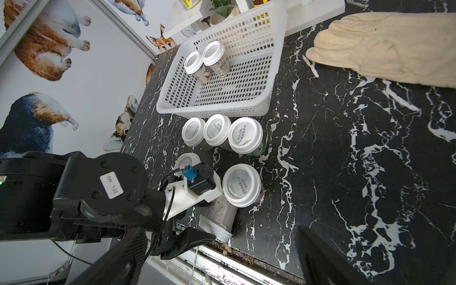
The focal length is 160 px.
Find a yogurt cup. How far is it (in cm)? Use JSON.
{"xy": [217, 125], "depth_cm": 36.5}
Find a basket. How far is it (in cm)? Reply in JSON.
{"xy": [236, 95], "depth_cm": 45.7}
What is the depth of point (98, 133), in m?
0.725
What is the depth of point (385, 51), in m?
0.300
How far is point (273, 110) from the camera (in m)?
0.386
